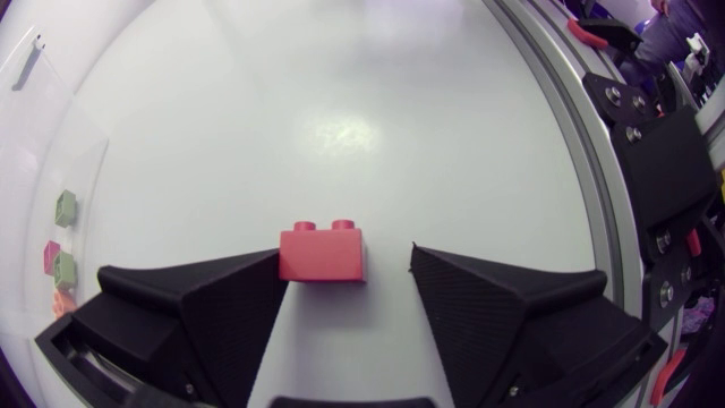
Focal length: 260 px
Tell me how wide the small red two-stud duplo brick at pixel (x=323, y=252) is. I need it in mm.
20
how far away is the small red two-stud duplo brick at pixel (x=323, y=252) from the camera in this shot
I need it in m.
0.093
